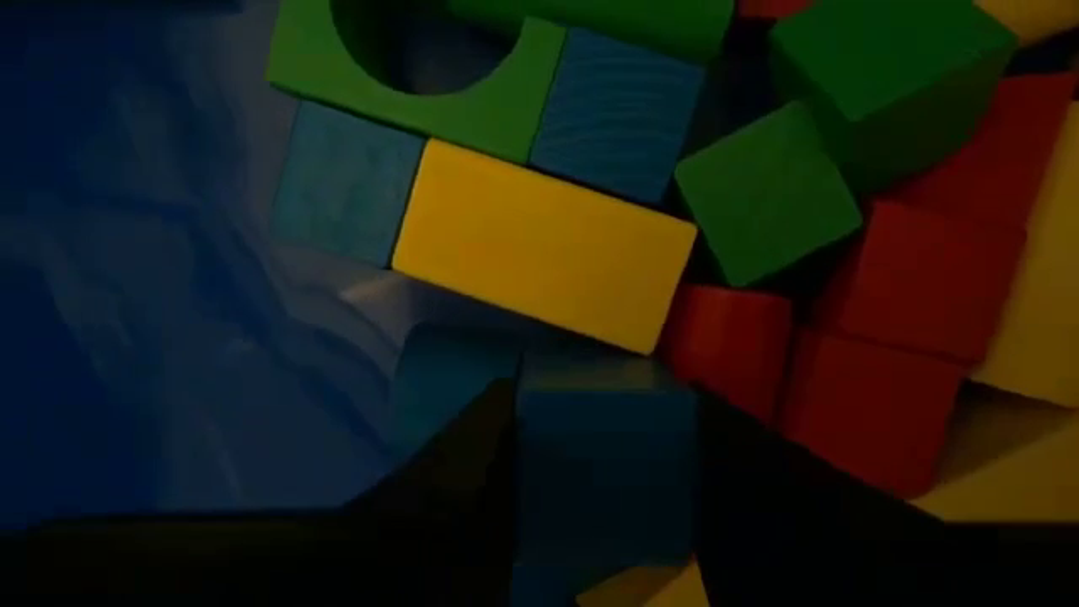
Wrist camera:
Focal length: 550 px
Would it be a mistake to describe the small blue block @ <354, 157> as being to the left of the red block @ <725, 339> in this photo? No.
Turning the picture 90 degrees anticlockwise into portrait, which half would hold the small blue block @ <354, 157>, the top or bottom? Bottom.
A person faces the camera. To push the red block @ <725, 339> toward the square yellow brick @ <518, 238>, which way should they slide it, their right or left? Right.
